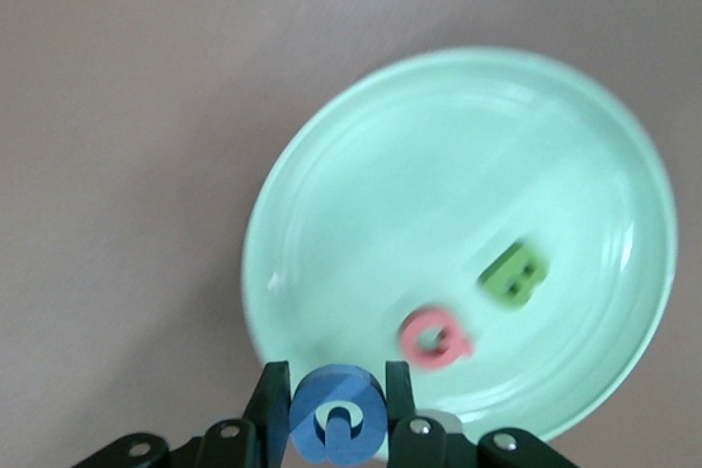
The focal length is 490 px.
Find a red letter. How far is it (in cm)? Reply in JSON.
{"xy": [436, 339], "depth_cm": 25.0}
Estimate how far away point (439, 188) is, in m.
0.234
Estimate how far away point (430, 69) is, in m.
0.205
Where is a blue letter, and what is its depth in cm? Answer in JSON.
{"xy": [337, 412], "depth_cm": 14.0}
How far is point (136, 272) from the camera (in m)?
0.236
